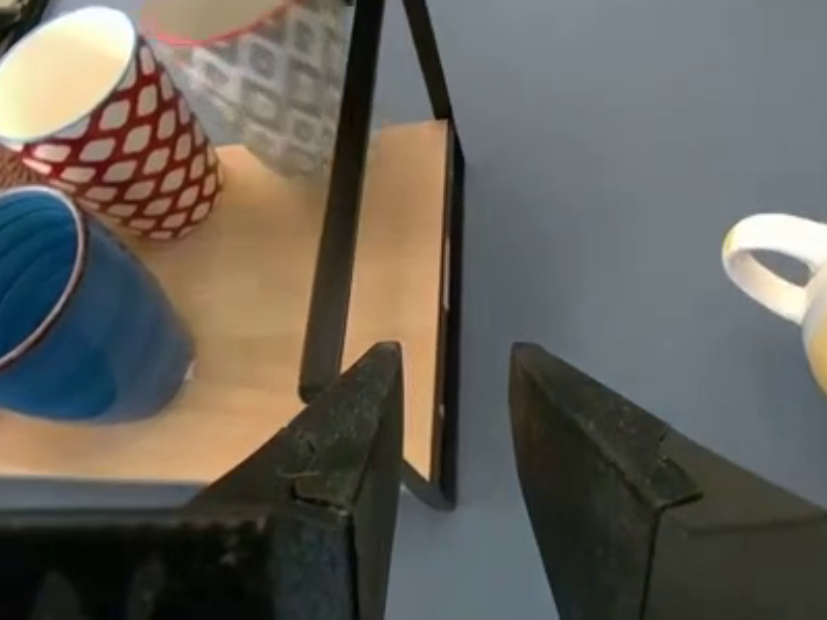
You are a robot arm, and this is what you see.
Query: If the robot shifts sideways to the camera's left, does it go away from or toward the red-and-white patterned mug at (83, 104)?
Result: toward
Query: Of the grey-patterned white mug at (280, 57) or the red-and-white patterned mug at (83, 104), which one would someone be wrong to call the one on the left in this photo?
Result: the grey-patterned white mug
